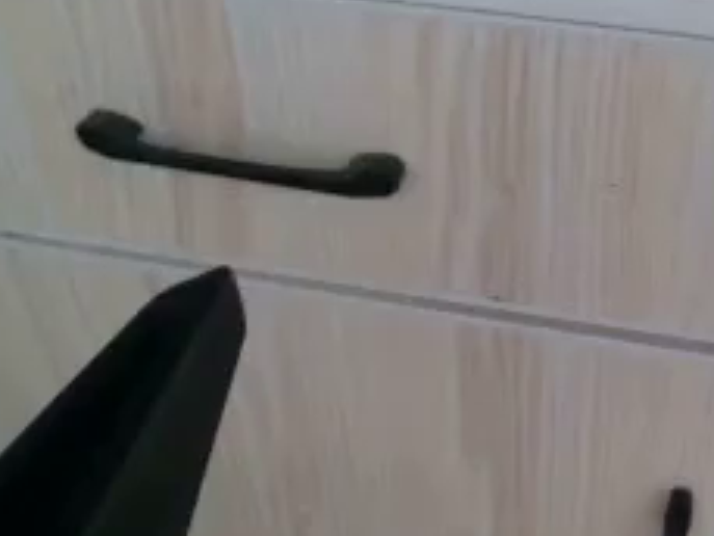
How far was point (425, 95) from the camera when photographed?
371 mm

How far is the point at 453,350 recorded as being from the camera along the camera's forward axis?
1.465 feet

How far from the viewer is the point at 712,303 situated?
39.1cm

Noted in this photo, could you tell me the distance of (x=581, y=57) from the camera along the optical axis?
34.3cm

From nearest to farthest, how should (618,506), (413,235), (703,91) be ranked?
(703,91), (413,235), (618,506)

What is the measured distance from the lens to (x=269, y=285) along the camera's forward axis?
0.454 metres

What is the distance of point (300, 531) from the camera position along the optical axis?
0.572 m

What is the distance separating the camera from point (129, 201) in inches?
17.65

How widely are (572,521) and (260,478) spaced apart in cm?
16.6

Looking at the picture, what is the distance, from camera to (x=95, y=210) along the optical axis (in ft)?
1.500

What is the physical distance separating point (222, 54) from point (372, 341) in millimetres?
141

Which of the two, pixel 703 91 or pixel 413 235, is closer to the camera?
pixel 703 91

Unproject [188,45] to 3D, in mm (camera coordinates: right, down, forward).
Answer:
(-57, -79, 389)

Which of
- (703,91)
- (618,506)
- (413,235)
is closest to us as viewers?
(703,91)

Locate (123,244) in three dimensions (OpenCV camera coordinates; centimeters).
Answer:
(-9.7, -0.9, 46.6)

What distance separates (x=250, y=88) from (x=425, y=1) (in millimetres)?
79

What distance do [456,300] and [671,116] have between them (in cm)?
12.7

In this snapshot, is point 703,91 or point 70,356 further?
point 70,356

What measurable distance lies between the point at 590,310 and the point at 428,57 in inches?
4.91

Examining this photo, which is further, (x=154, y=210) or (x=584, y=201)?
(x=154, y=210)

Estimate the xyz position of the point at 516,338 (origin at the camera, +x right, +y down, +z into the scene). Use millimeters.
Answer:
(69, 30, 432)

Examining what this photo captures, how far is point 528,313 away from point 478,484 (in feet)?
0.393

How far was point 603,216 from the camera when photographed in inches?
14.97
